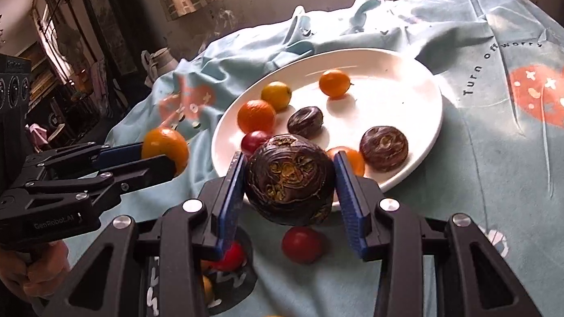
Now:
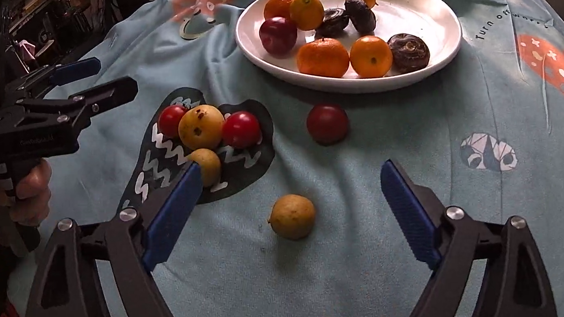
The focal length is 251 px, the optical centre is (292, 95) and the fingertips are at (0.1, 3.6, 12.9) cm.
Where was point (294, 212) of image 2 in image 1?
out of view
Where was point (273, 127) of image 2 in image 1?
[253, 252]
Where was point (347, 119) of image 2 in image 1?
[324, 237]
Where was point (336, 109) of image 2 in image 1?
[308, 234]
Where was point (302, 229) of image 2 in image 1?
out of view
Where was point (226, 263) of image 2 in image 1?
out of view
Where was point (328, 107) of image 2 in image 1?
[300, 233]
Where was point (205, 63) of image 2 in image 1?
[190, 184]
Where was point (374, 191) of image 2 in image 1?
[345, 311]
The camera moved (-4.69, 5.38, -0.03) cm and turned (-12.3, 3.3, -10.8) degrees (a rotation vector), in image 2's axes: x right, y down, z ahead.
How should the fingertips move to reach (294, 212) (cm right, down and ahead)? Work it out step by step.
Same point in image 1: out of view, so can't triangulate
Depth by eye ≈ 12.8 cm
Right of the camera ≈ 0.1 cm
Down from the camera ≈ 6.5 cm
Offset = (right, down, depth) - fingertips = (0.1, 6.5, 12.8) - (0.1, 3.6, 12.9) = (0.0, 2.9, -0.1) cm
Between the fingers? no
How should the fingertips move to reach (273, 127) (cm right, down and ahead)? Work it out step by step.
Same point in image 1: (253, 252)
Lens distortion: too large to triangulate
Depth by eye ≈ 19.2 cm
Right of the camera = (x - centre x) × depth / focal length = (273 - 292) × 19.2 / 251 = -1.5 cm
Down from the camera = (y - centre y) × depth / focal length = (127 - 95) × 19.2 / 251 = 2.4 cm
Offset = (right, down, depth) - fingertips = (-1.5, 2.4, 19.2) - (0.1, 3.6, 12.9) = (-1.6, -1.2, 6.3) cm
Between the fingers? no
